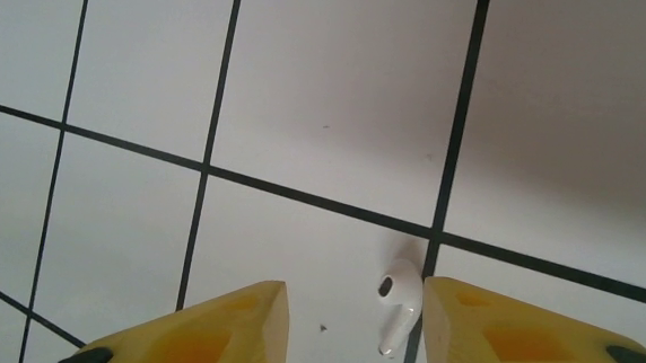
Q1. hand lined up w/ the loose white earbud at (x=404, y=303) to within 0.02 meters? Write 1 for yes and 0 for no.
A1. 0

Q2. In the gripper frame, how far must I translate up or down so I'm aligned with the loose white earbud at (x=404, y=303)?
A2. 0.041 meters down

